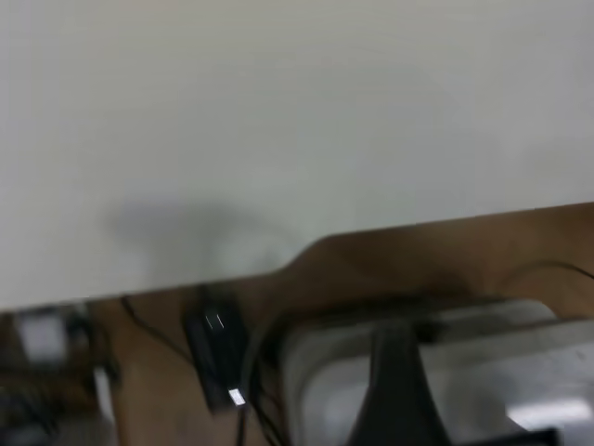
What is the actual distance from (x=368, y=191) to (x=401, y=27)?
140 millimetres

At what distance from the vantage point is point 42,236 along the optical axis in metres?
0.445

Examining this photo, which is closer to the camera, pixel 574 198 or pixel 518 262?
pixel 574 198

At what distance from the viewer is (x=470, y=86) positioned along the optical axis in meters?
0.493

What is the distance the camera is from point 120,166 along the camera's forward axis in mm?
451

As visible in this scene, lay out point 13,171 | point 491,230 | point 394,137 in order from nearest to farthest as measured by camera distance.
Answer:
1. point 13,171
2. point 394,137
3. point 491,230

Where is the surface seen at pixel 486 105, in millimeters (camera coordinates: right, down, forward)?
(159, -108, 496)

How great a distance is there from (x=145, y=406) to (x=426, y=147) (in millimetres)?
517

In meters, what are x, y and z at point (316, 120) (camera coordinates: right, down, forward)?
(0.011, -0.091, 0.474)

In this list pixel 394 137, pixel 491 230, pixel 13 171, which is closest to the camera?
pixel 13 171

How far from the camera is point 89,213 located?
1.476 feet

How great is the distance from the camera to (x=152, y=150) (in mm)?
454

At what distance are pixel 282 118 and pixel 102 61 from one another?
0.478 feet

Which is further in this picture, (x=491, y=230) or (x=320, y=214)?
(x=491, y=230)

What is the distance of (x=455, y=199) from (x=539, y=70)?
135mm

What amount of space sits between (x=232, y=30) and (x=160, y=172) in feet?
0.419

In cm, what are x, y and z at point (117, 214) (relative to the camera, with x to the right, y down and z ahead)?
(-14.7, -1.2, 45.3)

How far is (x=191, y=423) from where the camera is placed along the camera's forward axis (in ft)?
2.538

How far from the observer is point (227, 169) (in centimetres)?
46.5

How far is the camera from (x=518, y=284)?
0.901m

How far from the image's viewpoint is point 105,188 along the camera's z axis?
1.478ft

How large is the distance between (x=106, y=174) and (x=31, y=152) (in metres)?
0.057
